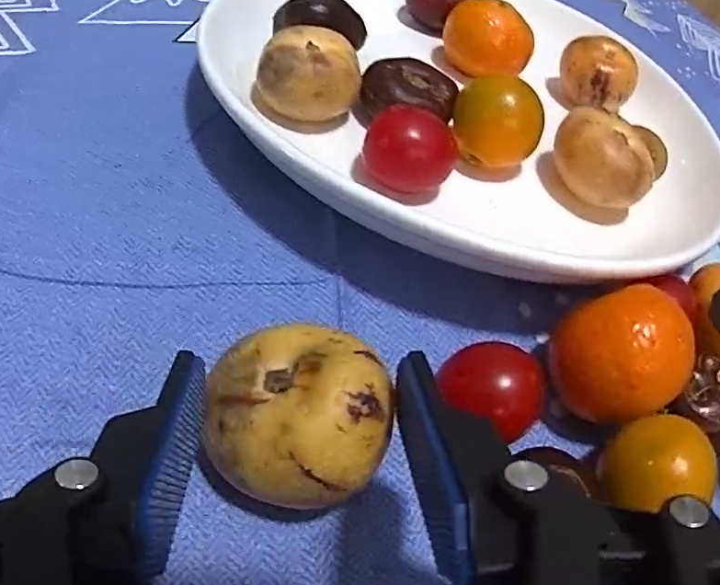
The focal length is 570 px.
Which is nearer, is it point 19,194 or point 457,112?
point 19,194

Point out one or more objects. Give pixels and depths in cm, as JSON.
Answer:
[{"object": "white plate", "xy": [527, 250], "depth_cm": 15.4}, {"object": "blotchy yellow round fruit", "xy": [299, 430], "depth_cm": 11.1}]

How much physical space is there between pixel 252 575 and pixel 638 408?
111 mm

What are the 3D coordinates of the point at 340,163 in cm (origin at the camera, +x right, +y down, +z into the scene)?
(-0.7, -4.9, 21.0)

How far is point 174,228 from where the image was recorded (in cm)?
18.4

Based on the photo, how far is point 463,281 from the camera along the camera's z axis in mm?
196

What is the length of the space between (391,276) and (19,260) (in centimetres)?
12.4

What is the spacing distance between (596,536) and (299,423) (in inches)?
2.46

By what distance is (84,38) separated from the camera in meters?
0.249

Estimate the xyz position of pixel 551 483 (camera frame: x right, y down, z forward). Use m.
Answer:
(0.029, 0.029, 0.079)

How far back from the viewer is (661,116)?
27.2 centimetres

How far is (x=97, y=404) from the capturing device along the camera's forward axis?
0.140m

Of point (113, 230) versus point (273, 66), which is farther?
point (273, 66)

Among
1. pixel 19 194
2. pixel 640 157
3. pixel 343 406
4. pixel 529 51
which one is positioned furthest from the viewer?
pixel 529 51

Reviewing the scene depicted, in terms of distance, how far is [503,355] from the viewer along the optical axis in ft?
0.477

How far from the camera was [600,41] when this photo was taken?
0.855 ft

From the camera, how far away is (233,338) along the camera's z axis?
16.3 centimetres

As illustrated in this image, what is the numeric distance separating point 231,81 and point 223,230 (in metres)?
0.058
